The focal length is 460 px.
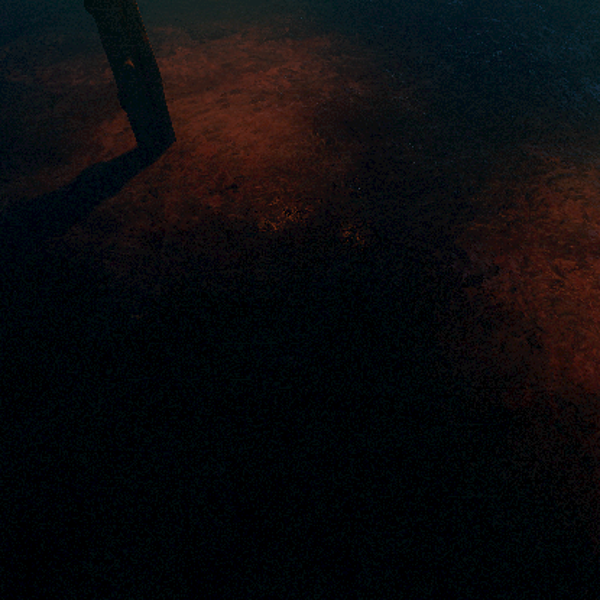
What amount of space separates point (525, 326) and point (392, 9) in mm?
7783

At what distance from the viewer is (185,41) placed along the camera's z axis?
8.44 m

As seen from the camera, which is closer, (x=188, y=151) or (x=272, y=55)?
(x=188, y=151)

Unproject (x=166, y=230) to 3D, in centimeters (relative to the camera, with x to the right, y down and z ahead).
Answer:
(-166, -93, 594)

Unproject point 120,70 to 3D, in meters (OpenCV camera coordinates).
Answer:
(-2.18, -2.85, 5.58)

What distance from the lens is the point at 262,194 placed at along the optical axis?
20.6 feet

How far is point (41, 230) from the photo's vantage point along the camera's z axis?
19.6 ft

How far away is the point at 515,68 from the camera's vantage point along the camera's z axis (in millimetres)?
7606

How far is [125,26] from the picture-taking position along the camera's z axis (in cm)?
529

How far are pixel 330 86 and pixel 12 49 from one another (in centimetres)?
577

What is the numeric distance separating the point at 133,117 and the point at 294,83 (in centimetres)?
287

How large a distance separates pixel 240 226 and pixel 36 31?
20.7ft

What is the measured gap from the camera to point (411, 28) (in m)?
8.44

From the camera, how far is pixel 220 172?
6.52m

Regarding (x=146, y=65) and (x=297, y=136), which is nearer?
(x=146, y=65)

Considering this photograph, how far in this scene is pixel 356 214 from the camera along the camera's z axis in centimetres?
592

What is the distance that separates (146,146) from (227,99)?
171 cm

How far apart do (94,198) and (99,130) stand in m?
1.51

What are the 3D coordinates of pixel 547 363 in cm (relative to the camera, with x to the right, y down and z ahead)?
(264, 65, 481)

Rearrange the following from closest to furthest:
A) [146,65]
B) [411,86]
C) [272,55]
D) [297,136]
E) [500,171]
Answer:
[146,65] < [500,171] < [297,136] < [411,86] < [272,55]

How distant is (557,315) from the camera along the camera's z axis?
5.05 meters

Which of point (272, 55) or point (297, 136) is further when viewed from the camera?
point (272, 55)

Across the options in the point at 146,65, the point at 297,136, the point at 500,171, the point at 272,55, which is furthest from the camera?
the point at 272,55
